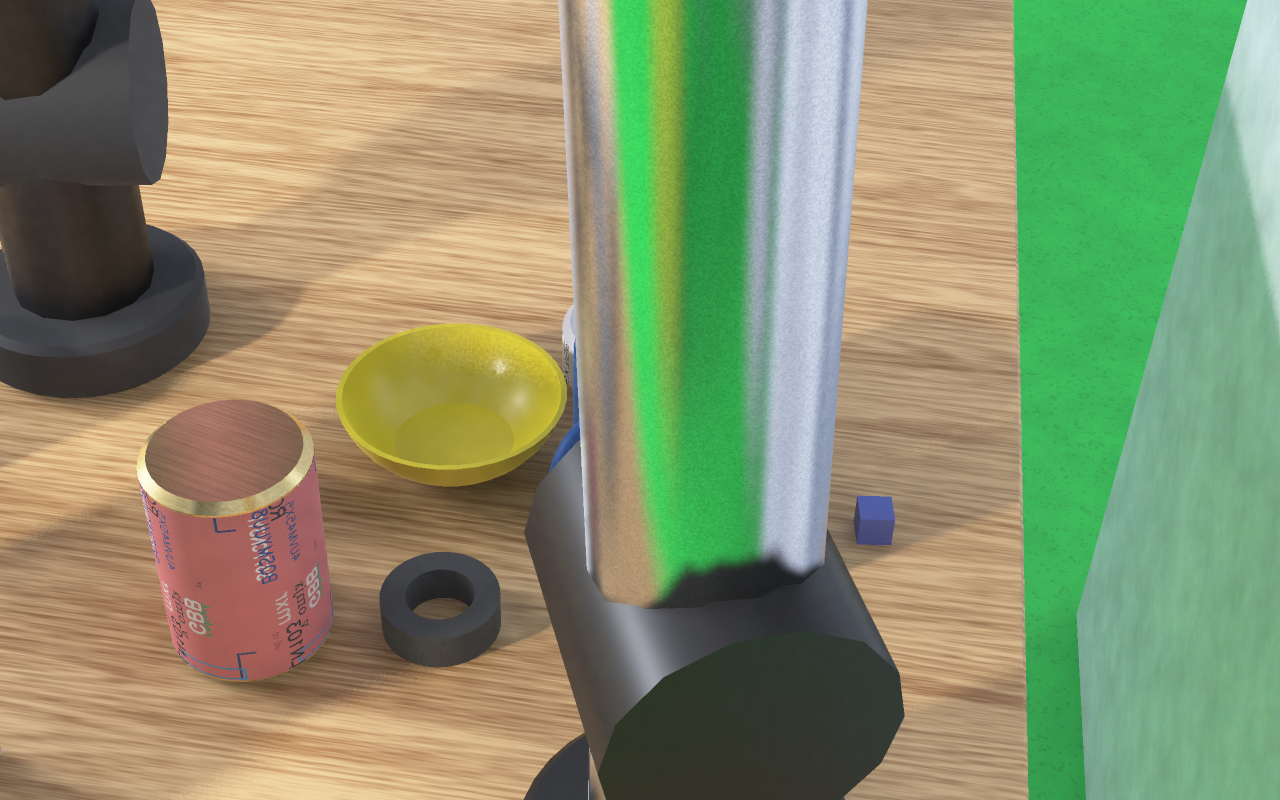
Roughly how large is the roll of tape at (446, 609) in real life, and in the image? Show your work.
Actual size ~ 5.5 cm
Edges: (380, 609), (500, 609)
Size in the image = 500 - 380 = 120 px
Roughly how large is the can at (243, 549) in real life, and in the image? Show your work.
Actual size ~ 12.5 cm
Edges: (214, 402), (269, 677)
Size in the image = sqrt((269 - 214)**2 + (677 - 402)**2) = 280 px
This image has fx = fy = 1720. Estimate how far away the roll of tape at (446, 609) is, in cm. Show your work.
Depth = focal length * actual size / size in the image = 1720 * 5.5 / 120 = 78.8 cm
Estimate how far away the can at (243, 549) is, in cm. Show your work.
Depth = focal length * actual size / size in the image = 1720 * 12.5 / 280 = 76.8 cm
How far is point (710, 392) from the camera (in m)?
0.479
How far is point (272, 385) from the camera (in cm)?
93.7
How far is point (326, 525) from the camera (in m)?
0.854
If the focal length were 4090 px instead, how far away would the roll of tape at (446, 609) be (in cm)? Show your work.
Depth = focal length * actual size / size in the image = 4090 * 5.5 / 120 = 187.5 cm
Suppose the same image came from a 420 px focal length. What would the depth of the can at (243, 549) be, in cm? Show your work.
Depth = focal length * actual size / size in the image = 420 * 12.5 / 280 = 18.8 cm
